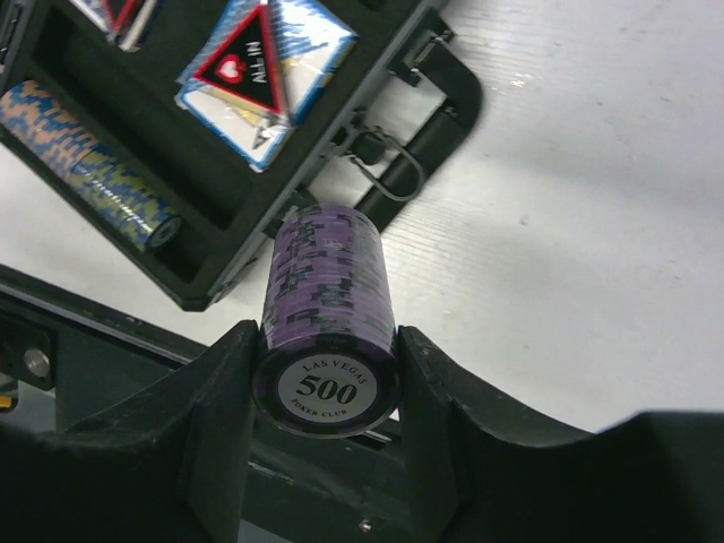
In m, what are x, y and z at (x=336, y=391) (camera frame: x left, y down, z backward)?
(0.007, 0.031, -0.128)

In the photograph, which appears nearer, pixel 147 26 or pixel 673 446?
pixel 673 446

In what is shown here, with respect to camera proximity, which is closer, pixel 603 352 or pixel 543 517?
pixel 543 517

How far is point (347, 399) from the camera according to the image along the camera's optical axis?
13.0 cm

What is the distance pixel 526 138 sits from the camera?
11.72 inches

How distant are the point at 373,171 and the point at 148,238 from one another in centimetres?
15.1

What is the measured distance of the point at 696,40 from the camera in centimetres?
26.3

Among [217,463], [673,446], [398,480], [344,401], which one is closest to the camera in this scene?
[673,446]

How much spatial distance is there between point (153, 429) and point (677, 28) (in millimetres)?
314

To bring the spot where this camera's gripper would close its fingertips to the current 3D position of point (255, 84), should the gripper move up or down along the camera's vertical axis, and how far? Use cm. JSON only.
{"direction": "up", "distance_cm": 11.8}

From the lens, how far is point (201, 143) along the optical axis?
316 mm

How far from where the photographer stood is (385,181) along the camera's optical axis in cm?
30.4

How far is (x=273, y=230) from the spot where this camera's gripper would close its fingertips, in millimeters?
166

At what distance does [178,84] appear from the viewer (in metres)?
0.286

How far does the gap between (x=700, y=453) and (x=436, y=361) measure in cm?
7.7

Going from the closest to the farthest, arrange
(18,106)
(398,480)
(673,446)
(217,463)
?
1. (673,446)
2. (217,463)
3. (18,106)
4. (398,480)

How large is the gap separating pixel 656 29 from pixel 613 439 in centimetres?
29.8

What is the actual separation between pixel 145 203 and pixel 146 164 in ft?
0.087

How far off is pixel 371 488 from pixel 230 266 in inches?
8.90

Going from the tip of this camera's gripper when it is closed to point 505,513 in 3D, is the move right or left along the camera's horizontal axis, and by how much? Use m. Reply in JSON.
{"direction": "right", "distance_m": 0.028}

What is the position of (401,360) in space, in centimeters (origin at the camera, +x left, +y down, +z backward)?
(-1.0, 2.4, -13.1)

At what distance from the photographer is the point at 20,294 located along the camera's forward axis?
1.487 ft

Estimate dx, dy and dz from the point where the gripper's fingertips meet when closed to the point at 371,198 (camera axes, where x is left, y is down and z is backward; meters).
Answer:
(-0.016, -0.064, -0.160)

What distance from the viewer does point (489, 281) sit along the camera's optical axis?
1.083 ft

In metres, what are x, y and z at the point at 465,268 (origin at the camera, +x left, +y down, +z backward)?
(-0.069, -0.002, -0.332)

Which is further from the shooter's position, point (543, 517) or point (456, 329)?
point (456, 329)

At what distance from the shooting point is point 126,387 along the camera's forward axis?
0.444 meters
